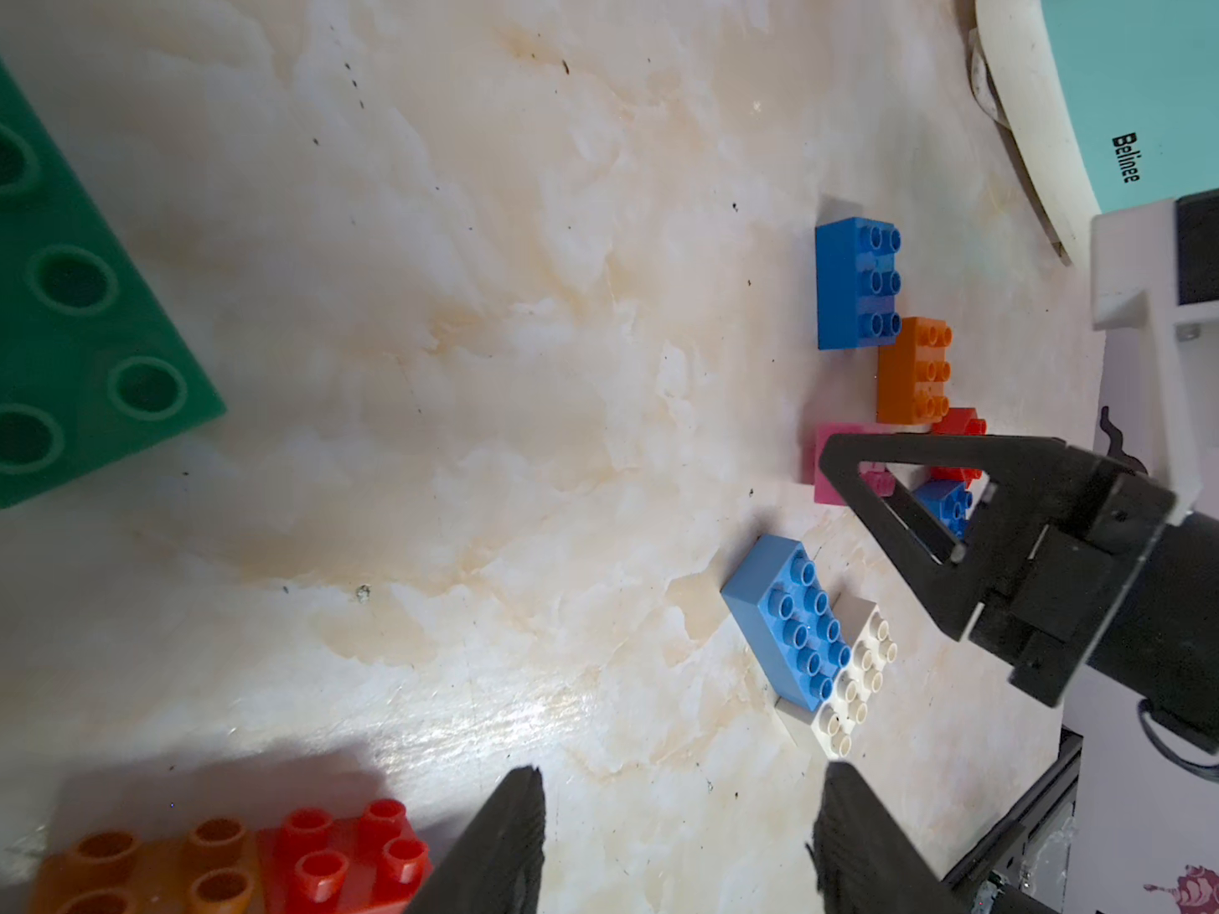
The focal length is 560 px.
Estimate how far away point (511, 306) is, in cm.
14.8
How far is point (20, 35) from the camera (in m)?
0.09
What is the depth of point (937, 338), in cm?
27.0
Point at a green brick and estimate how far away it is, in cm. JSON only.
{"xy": [24, 343], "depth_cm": 7.9}
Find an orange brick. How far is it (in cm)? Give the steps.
Position in the image: (912, 368)
Opposite edges: (878, 369), (949, 373)
Apparent span = sqrt((949 - 878)^2 + (373 - 369)^2) = 71 px
Physical span ≈ 3.5 cm
Distance = focal length * physical span / apparent span = 560 * 3.5 / 71 = 27.6 cm
